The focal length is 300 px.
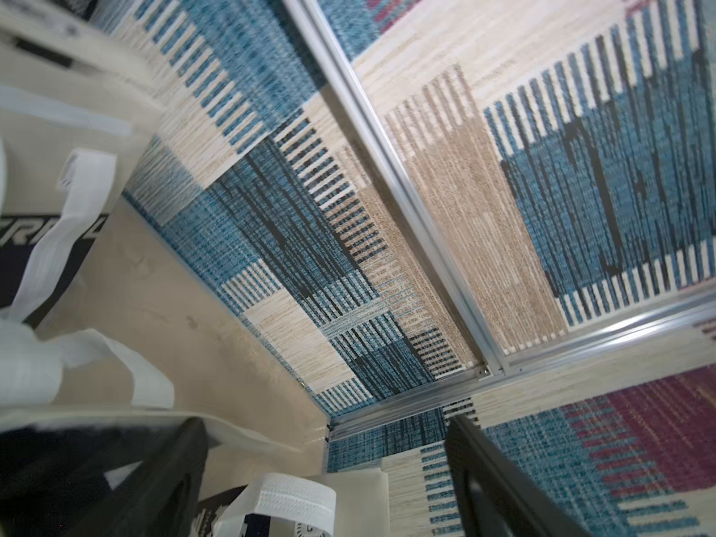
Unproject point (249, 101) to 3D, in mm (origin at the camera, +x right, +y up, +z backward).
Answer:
(-155, 222, -414)

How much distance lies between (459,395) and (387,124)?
0.499 metres

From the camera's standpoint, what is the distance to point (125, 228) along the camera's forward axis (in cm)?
43.2

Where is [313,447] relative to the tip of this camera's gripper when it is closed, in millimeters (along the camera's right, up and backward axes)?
(-85, -292, -521)

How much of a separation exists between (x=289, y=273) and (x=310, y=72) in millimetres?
304

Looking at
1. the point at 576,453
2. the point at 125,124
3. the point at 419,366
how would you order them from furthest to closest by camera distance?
the point at 419,366 → the point at 576,453 → the point at 125,124

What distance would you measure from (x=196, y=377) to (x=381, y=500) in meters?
0.329

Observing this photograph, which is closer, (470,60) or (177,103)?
(470,60)

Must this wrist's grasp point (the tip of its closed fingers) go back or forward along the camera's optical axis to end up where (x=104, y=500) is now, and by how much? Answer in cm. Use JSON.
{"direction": "back", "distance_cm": 3.7}

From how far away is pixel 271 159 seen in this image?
45.3cm

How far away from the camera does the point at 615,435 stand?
18.64 inches

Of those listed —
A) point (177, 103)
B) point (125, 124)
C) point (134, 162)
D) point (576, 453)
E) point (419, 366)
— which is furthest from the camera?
point (419, 366)

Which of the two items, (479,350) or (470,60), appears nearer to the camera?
(470,60)

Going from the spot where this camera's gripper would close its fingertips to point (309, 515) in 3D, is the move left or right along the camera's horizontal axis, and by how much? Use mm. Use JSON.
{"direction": "left", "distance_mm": 24}

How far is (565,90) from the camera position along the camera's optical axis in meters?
0.395

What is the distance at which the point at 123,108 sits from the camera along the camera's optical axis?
0.546ft

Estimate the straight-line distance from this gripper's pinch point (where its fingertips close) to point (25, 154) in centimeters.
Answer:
20.2

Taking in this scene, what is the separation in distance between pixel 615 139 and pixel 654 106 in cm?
4.5

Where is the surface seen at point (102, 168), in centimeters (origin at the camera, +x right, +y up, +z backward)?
(-16.2, 5.9, -17.3)

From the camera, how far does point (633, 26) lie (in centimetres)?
36.2

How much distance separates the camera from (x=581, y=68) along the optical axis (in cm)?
38.3

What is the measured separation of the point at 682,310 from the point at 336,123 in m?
0.606

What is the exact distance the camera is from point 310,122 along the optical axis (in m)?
0.427

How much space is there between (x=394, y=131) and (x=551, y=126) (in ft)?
0.648

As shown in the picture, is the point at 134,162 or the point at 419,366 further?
the point at 419,366

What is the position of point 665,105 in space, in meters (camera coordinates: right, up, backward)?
(0.364, 0.182, -0.401)

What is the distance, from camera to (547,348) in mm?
589
